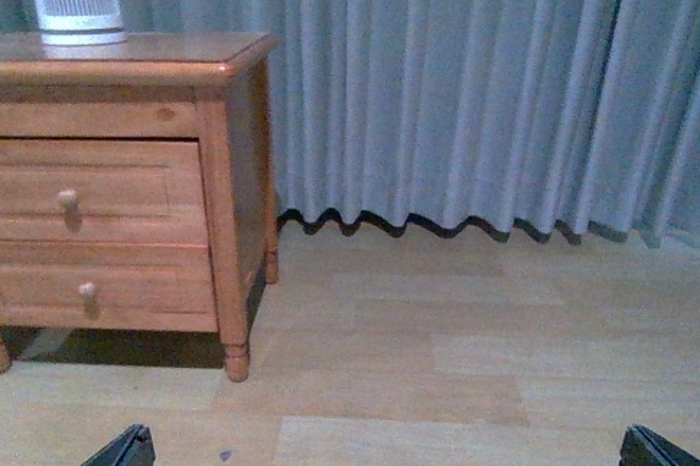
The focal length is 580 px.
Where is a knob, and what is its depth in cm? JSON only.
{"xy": [68, 199], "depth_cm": 78.1}
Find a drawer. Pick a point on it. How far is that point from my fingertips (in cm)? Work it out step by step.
Where the fingertips would meet: pixel (381, 447), depth ≈ 10.0 cm
Drawer: pixel (7, 188), depth ≈ 77.7 cm
Ahead = object depth − fingertip depth = 77.7 − 10.0 = 67.7 cm
Right of the fingertips ≈ -45.5 cm
Down from the fingertips ≈ -20.0 cm
Straight-line distance = √(ahead² + right² + down²) = √(67.7² + (-45.5)² + (-20.0)²) = 84.0 cm
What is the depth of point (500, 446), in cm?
85.5
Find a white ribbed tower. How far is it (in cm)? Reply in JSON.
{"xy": [78, 9], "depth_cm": 84.5}
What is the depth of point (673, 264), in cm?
136.1
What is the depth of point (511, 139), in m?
1.240
